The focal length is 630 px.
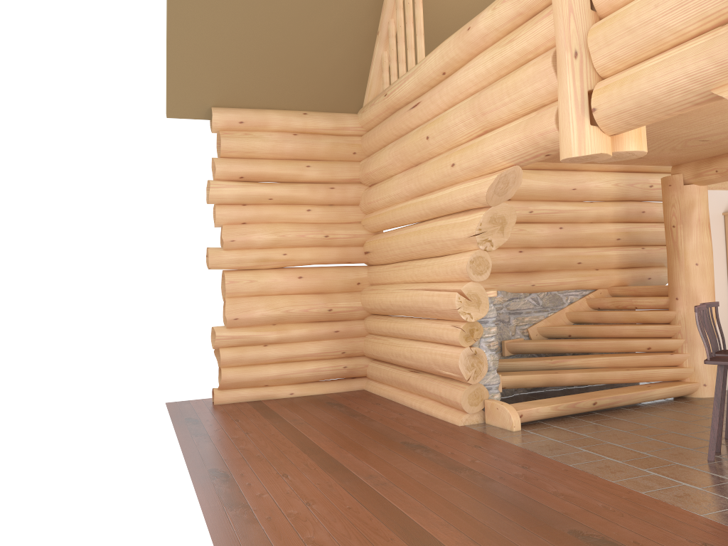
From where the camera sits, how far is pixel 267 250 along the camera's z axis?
9.56 metres

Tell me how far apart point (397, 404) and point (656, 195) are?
17.0ft

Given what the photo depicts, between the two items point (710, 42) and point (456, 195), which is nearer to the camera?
point (710, 42)

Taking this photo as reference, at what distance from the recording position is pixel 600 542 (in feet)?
12.6

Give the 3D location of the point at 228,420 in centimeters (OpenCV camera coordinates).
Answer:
(-173, 188, 804)

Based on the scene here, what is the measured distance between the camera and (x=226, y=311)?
9.24 m

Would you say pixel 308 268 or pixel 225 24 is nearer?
pixel 225 24

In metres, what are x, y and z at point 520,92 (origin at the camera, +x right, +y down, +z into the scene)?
(1.46, -1.70, 5.91)

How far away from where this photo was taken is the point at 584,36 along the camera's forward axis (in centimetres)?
506

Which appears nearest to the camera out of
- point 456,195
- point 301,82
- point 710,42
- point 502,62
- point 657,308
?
point 710,42

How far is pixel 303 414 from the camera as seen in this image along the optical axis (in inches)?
322

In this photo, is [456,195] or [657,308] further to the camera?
[657,308]

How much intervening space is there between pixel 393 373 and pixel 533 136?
441 cm

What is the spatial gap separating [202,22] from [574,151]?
226 inches

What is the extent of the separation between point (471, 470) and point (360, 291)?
5.00m

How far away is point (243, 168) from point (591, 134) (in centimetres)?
563

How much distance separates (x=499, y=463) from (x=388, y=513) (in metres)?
1.50

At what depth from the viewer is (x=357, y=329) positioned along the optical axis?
9968mm

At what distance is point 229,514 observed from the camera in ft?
15.2

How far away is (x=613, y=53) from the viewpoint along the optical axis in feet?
15.7

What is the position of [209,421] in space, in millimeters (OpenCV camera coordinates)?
(-1976, 1894, 8056)

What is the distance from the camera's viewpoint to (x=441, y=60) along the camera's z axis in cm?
741

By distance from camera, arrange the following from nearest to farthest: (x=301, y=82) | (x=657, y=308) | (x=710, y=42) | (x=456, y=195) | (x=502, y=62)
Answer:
(x=710, y=42)
(x=502, y=62)
(x=456, y=195)
(x=657, y=308)
(x=301, y=82)
